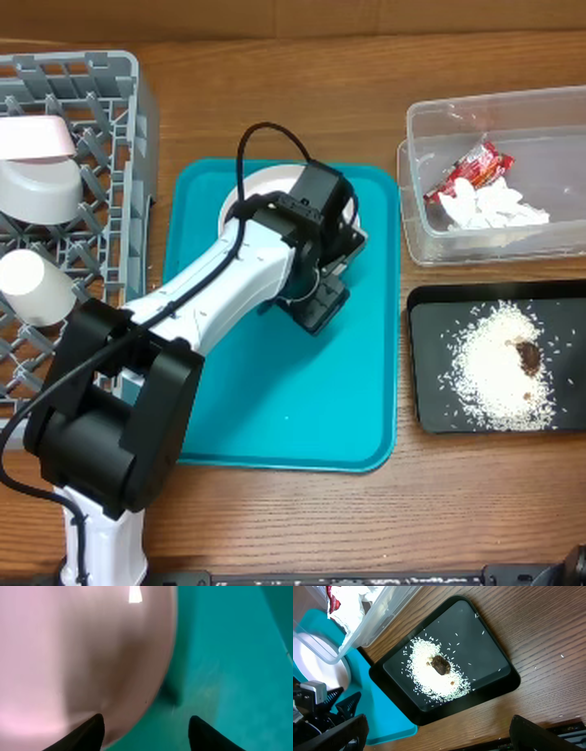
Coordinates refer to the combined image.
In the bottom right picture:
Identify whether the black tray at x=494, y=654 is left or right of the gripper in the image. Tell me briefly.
Hmm, right.
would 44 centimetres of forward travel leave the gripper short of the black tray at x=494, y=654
nope
